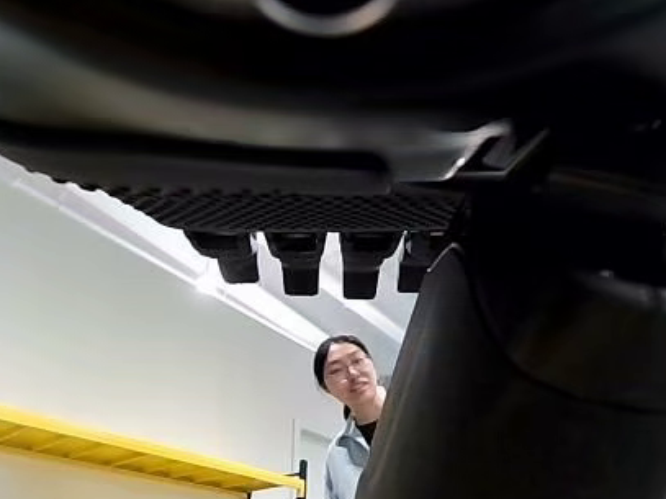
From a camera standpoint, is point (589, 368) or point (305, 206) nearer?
point (589, 368)

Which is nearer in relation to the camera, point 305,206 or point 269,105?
point 269,105

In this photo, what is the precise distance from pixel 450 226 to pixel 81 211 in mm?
2169

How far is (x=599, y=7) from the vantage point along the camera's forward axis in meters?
0.050

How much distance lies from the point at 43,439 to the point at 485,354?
5.544ft

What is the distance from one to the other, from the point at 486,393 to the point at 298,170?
3.7 centimetres

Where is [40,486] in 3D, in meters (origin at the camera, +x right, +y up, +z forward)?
(-0.913, -0.737, 1.480)

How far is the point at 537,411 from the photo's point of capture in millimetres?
61

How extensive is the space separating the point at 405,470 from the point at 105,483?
1.876m

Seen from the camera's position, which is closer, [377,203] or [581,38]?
[581,38]

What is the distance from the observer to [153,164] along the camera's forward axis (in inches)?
2.47

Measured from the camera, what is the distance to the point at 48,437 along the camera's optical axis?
4.567 feet

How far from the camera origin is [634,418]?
0.059m

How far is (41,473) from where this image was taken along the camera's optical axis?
1.495 m

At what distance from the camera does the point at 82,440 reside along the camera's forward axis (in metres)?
1.402

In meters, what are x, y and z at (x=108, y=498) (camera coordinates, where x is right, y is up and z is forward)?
(-0.757, -0.835, 1.591)

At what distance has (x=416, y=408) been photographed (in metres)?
0.071

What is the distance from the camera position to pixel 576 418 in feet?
0.196

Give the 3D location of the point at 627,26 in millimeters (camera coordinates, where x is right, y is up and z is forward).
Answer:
(29, 21, 51)

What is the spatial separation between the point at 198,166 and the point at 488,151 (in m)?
0.035

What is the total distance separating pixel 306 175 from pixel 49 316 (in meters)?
1.975
